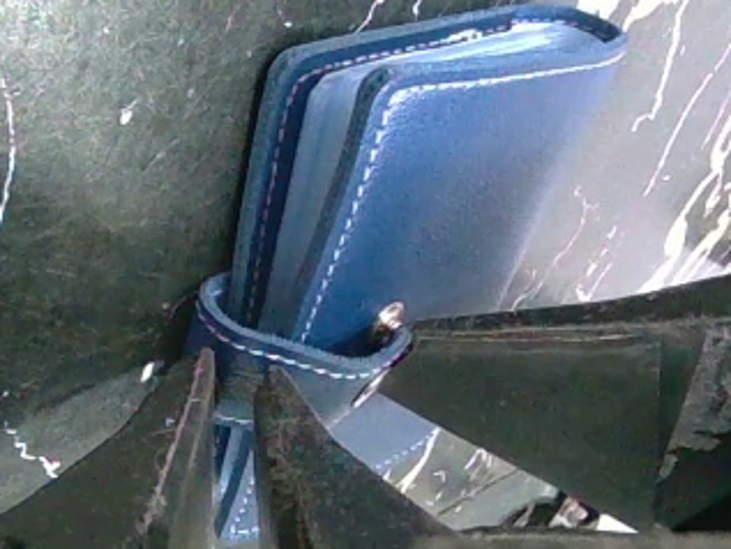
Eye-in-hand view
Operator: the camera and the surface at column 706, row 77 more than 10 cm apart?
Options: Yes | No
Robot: Yes
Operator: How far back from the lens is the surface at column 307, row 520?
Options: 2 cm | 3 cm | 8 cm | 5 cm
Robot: 8 cm
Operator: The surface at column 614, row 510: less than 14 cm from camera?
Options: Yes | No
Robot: No
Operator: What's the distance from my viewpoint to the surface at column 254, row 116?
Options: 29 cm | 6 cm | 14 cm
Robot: 14 cm
